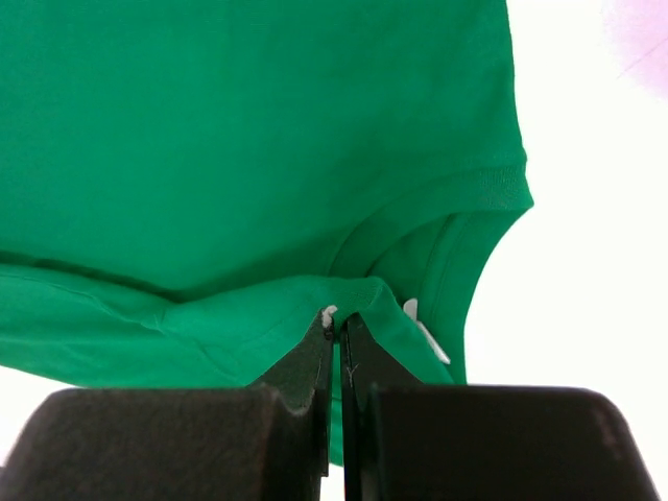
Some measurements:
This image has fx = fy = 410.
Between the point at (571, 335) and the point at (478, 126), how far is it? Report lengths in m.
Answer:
0.118
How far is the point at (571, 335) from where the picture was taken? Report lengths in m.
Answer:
0.209
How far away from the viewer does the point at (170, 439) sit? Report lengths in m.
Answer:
0.032
